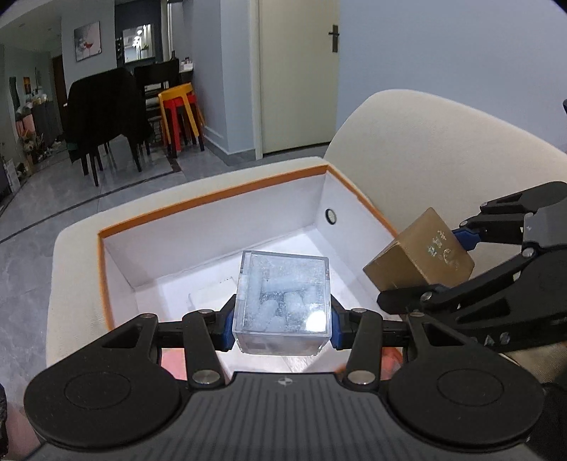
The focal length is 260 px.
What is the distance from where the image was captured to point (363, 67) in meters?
0.664

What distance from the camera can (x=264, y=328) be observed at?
0.107 meters

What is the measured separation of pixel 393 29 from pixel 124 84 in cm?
171.4

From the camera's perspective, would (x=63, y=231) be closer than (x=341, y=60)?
Yes

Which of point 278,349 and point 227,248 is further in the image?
point 227,248

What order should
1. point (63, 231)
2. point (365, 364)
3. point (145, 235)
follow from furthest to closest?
point (63, 231), point (145, 235), point (365, 364)

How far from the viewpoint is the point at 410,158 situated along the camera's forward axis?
41.7 cm

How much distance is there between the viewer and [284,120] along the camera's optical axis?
1.836 m

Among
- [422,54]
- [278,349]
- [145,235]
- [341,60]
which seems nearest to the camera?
[278,349]

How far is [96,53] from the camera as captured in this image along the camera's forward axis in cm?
243.2

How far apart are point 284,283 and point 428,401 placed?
0.081 meters

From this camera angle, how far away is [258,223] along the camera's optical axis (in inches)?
13.62

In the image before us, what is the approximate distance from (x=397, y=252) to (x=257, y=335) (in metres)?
0.089

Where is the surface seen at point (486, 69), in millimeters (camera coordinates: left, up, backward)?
(-416, 354, -352)

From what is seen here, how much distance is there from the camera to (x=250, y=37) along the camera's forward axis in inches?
52.16

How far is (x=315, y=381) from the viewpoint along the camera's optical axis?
6.1 centimetres

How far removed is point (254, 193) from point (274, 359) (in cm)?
18.2

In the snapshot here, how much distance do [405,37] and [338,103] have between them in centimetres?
36.3

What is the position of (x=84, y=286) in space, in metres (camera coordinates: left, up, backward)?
(0.287, -0.068, -0.293)

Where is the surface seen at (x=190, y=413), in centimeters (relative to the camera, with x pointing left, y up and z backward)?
(2.2, -3.9, -4.7)

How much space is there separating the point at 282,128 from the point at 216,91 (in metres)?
0.564

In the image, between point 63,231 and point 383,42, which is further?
point 383,42

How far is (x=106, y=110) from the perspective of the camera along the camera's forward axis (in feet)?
4.499
